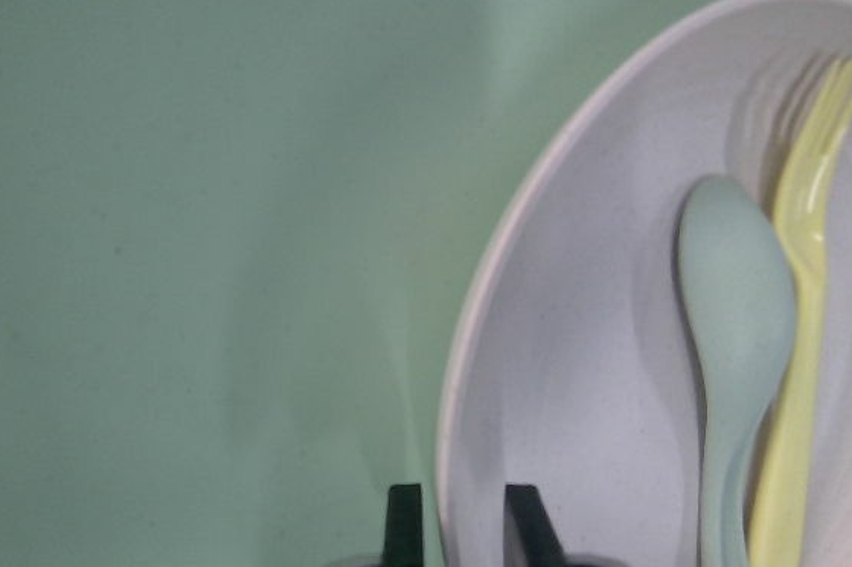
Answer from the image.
the move, not forward, that aims the claw at the fork near (807,299)? Roughly is fine. Spell it out.
ninety-seven millimetres right, forty-five millimetres up
the move, not forward, that aims the claw at the plate near (573,390)? Roughly is fine. Spell it out.
twenty-eight millimetres right, twenty-five millimetres up
Tell me whether the jaws would still fall short of the fork near (807,299) once pushed 130 millimetres along their axis. Answer yes or no.
no
What is the distance between the camera and the plate near (573,390)? Roughly is fine. Spell it out.
one hundred eighty millimetres
